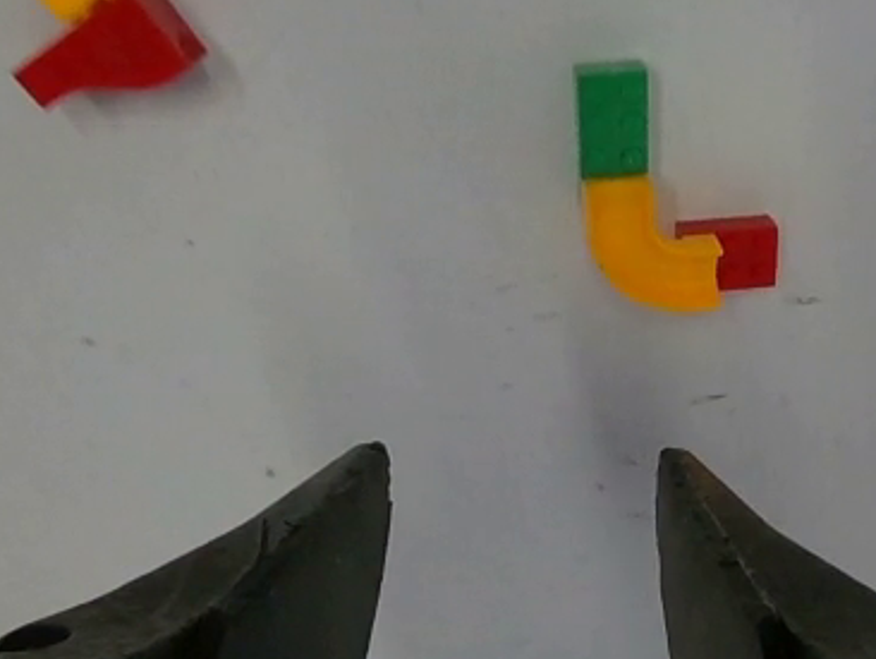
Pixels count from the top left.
Prompt: Which way is the green-orange-red trio at column 630, row 255, left or right of the gripper jaws?
Response: Right.

Prompt: After going 5 centimetres forward, am I still short of the green-orange-red trio at column 630, row 255? Answer yes or no.
Response: Yes.

